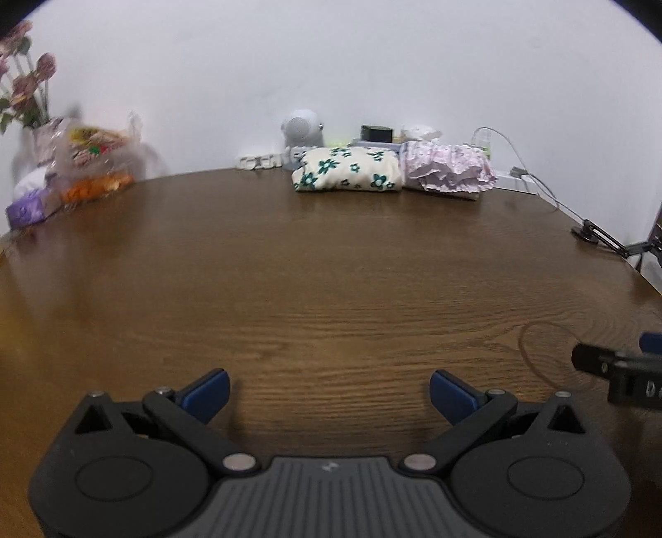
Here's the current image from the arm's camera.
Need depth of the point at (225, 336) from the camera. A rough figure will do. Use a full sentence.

The point at (225, 336) has a depth from the camera of 8 inches.

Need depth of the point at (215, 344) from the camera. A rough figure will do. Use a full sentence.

The point at (215, 344) has a depth from the camera of 8 inches.

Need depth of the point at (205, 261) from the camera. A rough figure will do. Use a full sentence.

The point at (205, 261) has a depth from the camera of 11 inches.

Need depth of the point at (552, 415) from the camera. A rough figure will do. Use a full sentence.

The point at (552, 415) has a depth from the camera of 3 inches.

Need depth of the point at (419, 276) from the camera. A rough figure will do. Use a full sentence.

The point at (419, 276) has a depth from the camera of 11 inches.

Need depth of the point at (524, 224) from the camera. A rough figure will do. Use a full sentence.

The point at (524, 224) has a depth from the camera of 16 inches.

